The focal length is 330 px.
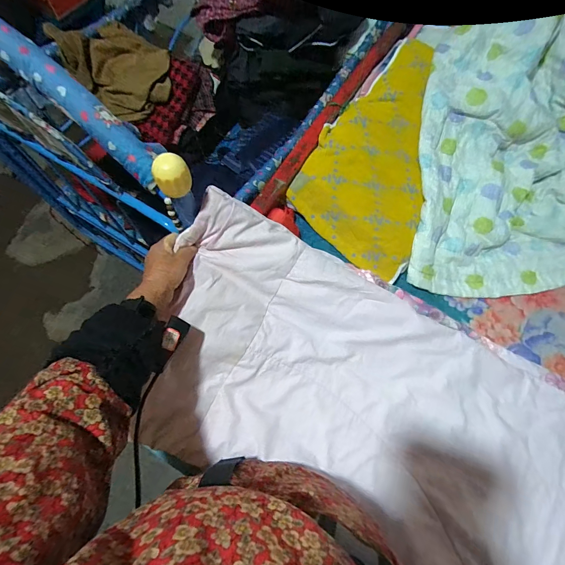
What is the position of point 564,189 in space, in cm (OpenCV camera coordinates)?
(64.0, -21.1, 74.8)

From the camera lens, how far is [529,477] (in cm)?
51.9

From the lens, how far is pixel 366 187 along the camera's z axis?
0.65m

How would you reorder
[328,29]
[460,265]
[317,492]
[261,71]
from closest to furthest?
[317,492] → [460,265] → [328,29] → [261,71]

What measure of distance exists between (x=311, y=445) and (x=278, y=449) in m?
0.05

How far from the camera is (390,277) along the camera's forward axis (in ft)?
2.10

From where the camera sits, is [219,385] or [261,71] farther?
[261,71]

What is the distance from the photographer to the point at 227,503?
0.737ft

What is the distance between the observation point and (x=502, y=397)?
561 mm

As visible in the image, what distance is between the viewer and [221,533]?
199mm

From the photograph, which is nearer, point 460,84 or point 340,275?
point 340,275

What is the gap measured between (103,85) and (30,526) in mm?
1028

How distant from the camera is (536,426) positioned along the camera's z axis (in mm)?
549

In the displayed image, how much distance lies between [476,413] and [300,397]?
0.966 ft

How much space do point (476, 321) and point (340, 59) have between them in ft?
2.63

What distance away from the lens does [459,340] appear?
0.57 meters

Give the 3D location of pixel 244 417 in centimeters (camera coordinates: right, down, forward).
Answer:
(-5.7, 20.4, 49.8)

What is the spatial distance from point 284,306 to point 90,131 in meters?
0.36

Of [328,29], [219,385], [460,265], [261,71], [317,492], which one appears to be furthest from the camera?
[261,71]

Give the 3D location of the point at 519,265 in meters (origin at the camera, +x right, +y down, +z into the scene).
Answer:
(0.516, -0.037, 0.717)

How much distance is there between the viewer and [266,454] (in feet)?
1.59

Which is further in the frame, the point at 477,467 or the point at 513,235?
the point at 513,235

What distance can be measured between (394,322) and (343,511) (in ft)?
1.11
